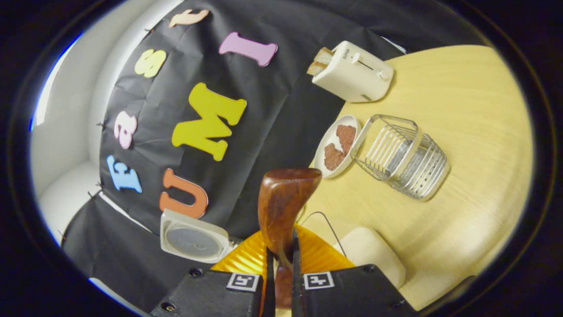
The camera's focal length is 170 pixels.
* **farther from camera (the point at [309, 156] vs the point at [268, 83]):** The point at [309, 156].
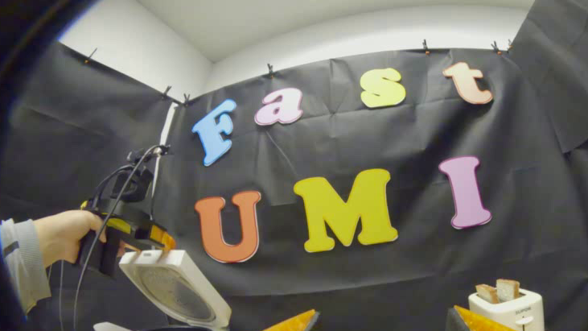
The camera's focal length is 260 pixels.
* **farther from camera (the point at [318, 97] vs the point at [280, 269]):** The point at [318, 97].
